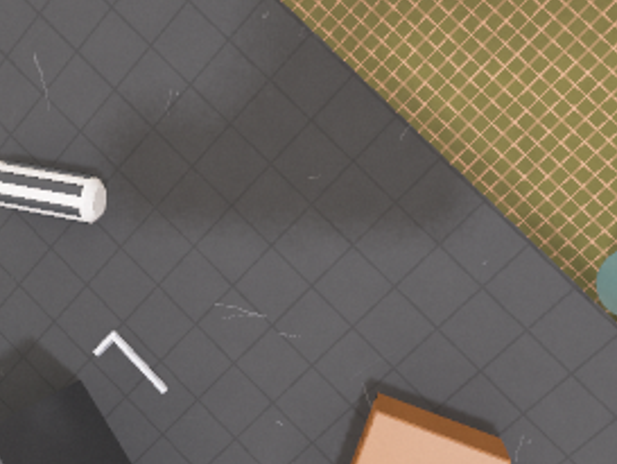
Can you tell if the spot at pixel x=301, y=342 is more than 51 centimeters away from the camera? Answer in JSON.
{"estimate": false}
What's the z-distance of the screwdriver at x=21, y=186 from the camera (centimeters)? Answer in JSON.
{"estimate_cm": 32}
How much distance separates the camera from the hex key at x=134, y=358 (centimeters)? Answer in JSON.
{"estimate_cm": 34}
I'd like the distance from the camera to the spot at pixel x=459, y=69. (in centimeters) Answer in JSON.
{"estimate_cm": 93}
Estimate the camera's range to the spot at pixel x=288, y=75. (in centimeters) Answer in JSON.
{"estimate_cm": 33}
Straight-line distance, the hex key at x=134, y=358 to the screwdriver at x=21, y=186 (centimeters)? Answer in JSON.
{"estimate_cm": 10}
